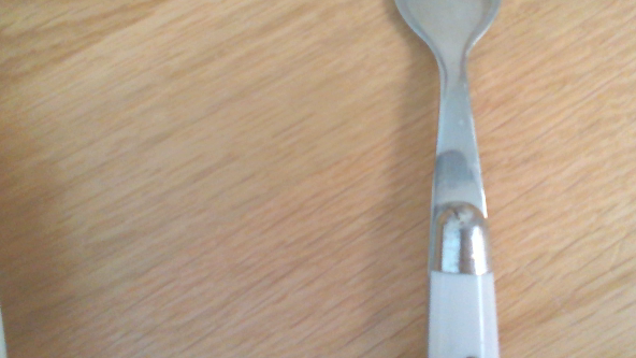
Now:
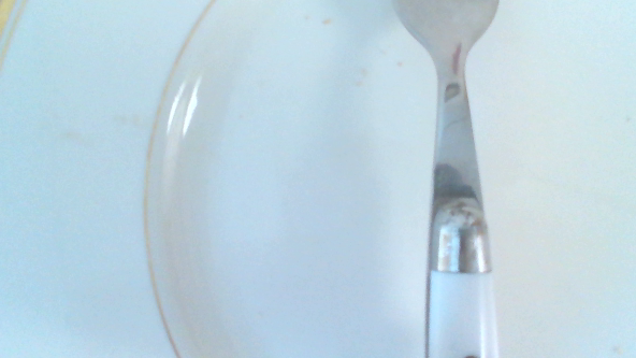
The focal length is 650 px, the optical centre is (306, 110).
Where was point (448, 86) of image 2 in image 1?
moved
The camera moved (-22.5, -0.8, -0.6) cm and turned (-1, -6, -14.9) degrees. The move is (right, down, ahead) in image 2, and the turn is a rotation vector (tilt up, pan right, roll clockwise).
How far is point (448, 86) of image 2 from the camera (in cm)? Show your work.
Match in image 1: it moved, so can't triangulate
Depth ~ 14.9 cm
